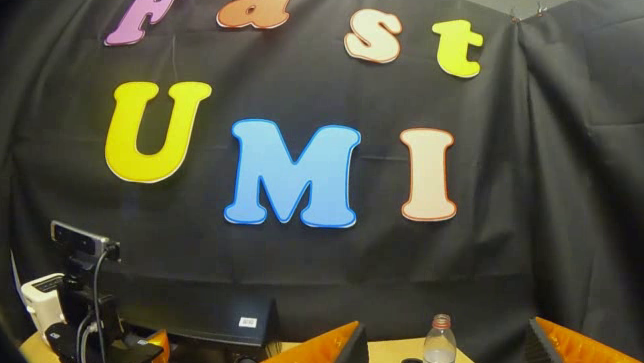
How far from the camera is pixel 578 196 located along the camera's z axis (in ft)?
2.12

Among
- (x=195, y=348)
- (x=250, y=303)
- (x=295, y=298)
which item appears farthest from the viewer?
(x=295, y=298)

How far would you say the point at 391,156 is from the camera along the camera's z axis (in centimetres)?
83.8

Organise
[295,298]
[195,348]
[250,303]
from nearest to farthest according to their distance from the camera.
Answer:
[195,348] → [250,303] → [295,298]

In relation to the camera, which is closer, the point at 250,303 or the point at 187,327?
the point at 187,327

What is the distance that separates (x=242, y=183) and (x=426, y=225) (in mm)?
501

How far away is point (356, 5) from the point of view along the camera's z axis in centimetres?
89.5

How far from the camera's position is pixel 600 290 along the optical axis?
520 millimetres

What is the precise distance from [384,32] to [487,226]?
743 mm

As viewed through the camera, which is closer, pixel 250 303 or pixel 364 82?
pixel 250 303

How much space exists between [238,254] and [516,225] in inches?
31.08

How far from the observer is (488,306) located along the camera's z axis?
0.78 metres

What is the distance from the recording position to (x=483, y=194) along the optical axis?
2.743ft

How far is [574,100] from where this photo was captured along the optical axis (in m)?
0.67

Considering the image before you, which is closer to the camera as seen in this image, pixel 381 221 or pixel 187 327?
pixel 187 327

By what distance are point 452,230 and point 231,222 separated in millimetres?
592

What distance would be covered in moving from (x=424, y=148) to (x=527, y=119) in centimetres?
39.0

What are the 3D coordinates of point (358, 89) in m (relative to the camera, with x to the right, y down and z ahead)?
(0.088, -0.287, 0.858)

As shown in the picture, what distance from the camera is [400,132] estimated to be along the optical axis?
0.85 meters

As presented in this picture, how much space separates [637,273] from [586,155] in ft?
1.28

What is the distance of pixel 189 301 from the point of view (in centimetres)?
54.2

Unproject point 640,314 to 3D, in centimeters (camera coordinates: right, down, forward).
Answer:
(68.5, 36.5, 39.7)

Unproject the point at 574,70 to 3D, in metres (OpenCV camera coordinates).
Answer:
(0.717, -0.406, 0.691)
